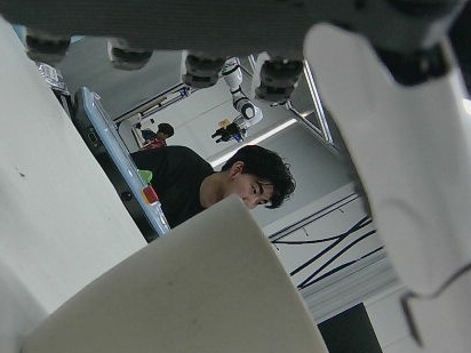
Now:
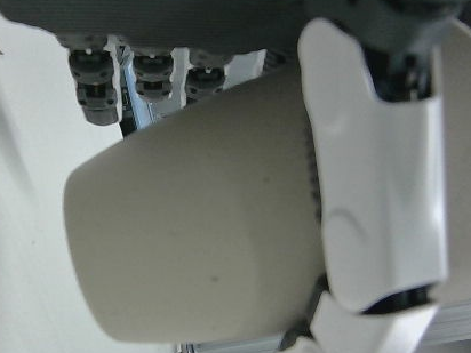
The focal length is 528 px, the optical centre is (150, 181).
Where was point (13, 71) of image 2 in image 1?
[33, 183]
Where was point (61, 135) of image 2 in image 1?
[76, 213]
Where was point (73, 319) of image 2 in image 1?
out of view
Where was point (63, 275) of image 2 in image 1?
hidden
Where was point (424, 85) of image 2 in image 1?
on the gripper
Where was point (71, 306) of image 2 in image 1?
out of view
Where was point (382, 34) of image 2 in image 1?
on the gripper
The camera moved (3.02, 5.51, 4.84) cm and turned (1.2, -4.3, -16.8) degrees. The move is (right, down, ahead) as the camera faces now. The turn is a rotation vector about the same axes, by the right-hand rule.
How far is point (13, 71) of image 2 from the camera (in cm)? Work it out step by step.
Match in image 1: (33, 183)
Lens distortion: small
With the camera's turn undone = (33, 183) rotated by (-1.2, 4.3, 16.8) degrees = (76, 166)
Disparity in y = 166 - 71 = 95 px
Pixels from centre = 166 - 181 = -15 px
Depth = (focal length × move down - pixels from centre × move ahead) / disparity = (528 × 5.51 - (-15) × 4.84) / 95 = (2909.28 - (-72.6)) / 95 = 2981.88 / 95 = 31.4 cm
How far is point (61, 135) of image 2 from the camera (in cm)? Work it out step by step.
Match in image 1: (76, 213)
Lens distortion: small
With the camera's turn undone = (76, 213) rotated by (-1.2, 4.3, 16.8) degrees = (108, 207)
Disparity in y = 207 - 135 = 72 px
Pixels from centre = 207 - 181 = 26 px
Depth = (focal length × move down - pixels from centre × move ahead) / disparity = (528 × 5.51 - 26 × 4.84) / 72 = (2909.28 - 125.84) / 72 = 2783.44 / 72 = 38.7 cm
